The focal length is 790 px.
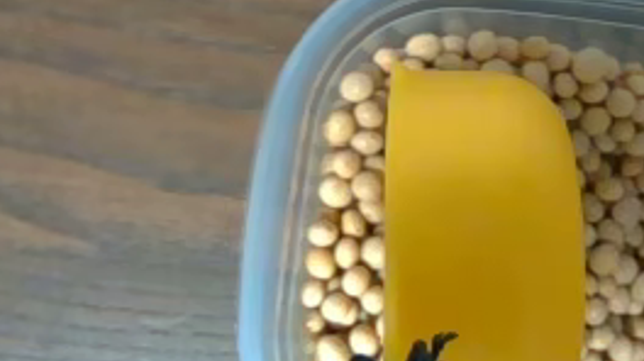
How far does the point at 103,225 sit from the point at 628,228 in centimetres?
14.2

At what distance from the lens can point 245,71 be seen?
0.757 ft

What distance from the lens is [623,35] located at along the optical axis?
0.553 feet

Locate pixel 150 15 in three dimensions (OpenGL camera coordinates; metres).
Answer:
(-0.050, 0.048, -0.234)

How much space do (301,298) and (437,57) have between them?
0.060 m

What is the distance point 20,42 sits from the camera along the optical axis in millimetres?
236

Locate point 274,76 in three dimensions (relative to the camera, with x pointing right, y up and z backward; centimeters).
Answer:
(-1.3, 3.0, -23.0)

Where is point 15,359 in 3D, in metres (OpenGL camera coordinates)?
(-0.086, -0.050, -0.230)

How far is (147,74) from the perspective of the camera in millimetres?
233

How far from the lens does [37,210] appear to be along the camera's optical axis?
232 mm

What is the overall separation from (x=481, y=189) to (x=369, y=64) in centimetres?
5.3

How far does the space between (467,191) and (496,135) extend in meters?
0.012

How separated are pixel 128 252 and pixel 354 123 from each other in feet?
0.305

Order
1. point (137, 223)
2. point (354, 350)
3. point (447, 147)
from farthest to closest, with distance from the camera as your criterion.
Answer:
point (137, 223)
point (354, 350)
point (447, 147)

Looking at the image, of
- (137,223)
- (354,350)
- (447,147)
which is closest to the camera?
(447,147)

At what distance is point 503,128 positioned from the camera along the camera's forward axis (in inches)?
5.18

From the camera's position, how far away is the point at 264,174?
6.17 inches

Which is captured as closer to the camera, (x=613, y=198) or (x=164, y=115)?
(x=613, y=198)

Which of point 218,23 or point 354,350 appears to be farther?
point 218,23

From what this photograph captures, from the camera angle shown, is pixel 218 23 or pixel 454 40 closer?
pixel 454 40

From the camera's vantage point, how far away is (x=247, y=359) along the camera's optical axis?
152 millimetres

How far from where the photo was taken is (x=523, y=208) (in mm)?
125

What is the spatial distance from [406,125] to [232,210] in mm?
107
